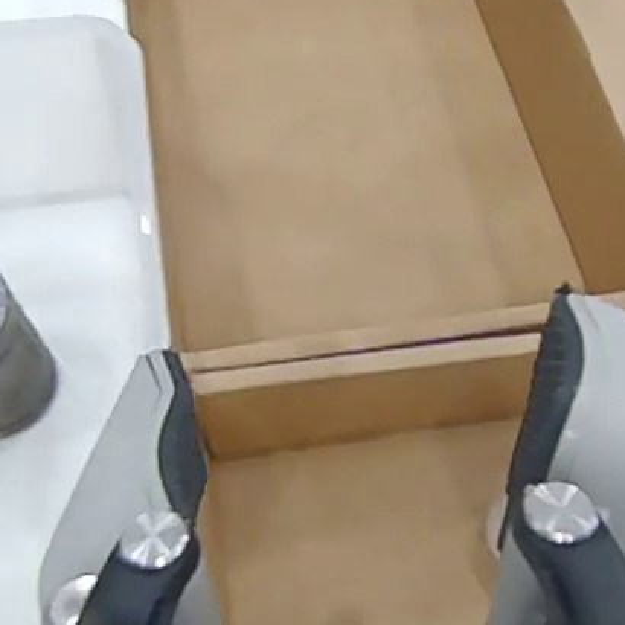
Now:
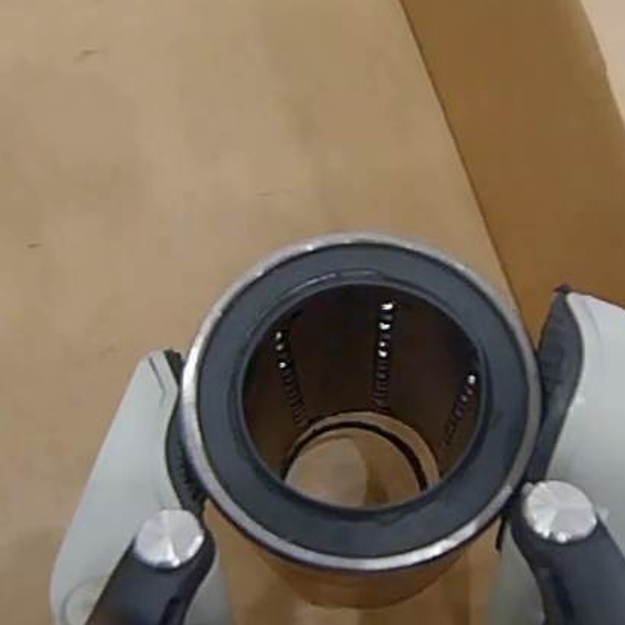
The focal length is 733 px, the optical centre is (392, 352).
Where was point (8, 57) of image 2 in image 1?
[305, 58]
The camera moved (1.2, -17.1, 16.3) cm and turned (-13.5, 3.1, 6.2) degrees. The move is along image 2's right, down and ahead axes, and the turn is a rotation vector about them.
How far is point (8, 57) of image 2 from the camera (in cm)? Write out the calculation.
In image 1: (305, 58)
Lens distortion: too large to triangulate
Estimated depth ≈ 20.0 cm
